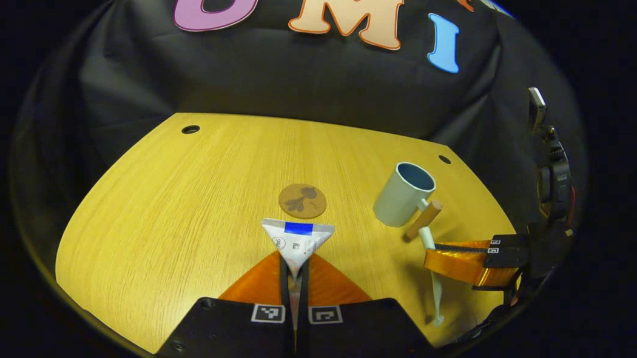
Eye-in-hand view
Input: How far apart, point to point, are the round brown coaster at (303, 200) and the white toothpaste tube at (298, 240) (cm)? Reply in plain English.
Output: The distance is about 20.6 cm.
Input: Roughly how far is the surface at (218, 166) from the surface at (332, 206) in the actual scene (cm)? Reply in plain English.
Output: About 24.1 cm.
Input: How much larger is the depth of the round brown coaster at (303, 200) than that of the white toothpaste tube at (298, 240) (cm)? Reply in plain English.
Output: Depth difference is 20.5 cm.
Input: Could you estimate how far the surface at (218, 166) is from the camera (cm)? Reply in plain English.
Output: I'd estimate 35.4 cm.
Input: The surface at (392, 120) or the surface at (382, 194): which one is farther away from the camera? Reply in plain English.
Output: Probably the surface at (392, 120).
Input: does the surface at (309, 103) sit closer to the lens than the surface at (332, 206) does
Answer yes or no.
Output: No
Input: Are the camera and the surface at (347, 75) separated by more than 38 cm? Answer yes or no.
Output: Yes
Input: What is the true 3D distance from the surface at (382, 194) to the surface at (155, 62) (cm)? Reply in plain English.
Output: 73.2 cm
